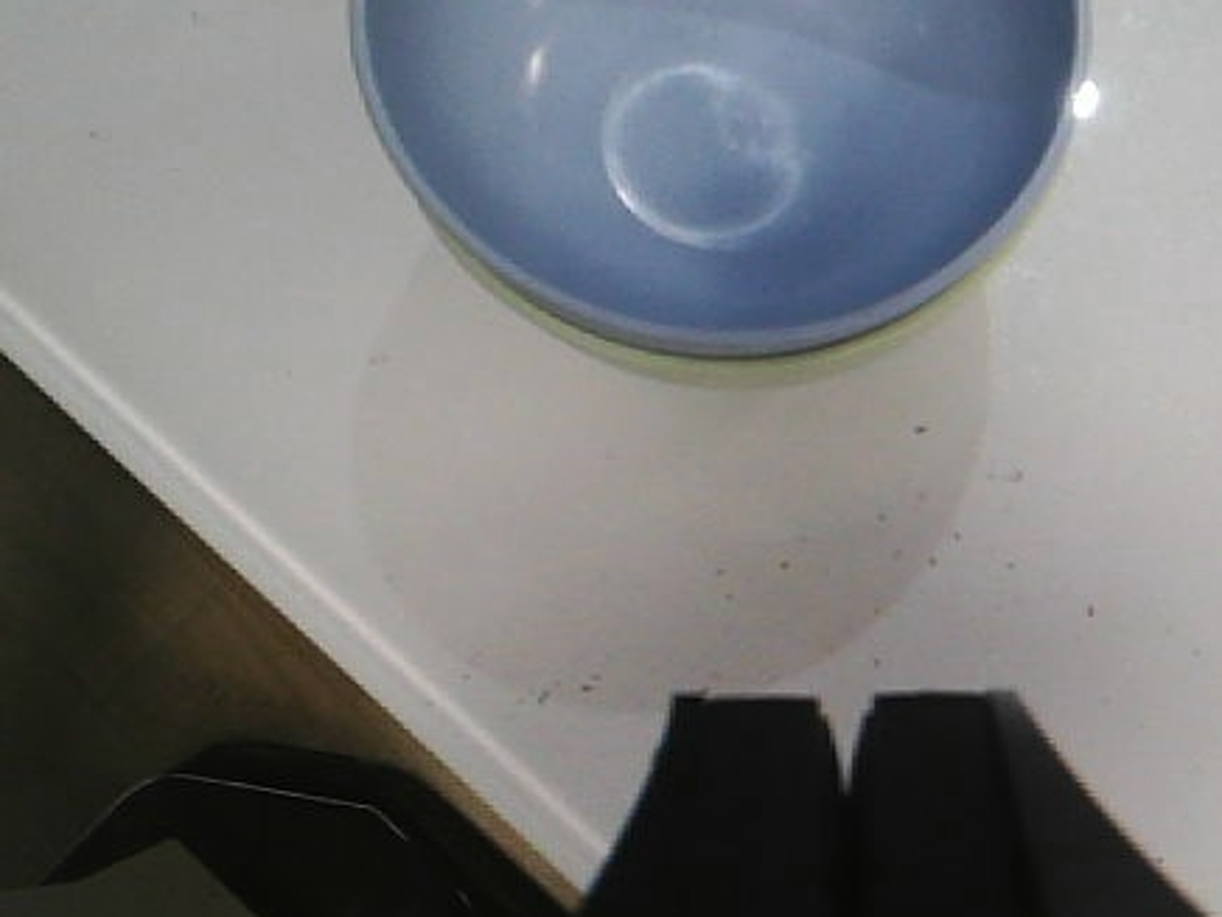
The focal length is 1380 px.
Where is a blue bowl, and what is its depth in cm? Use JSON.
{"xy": [721, 54], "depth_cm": 32.1}
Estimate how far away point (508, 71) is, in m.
0.295
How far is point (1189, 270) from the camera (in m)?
0.320
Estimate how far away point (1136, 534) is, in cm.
30.0
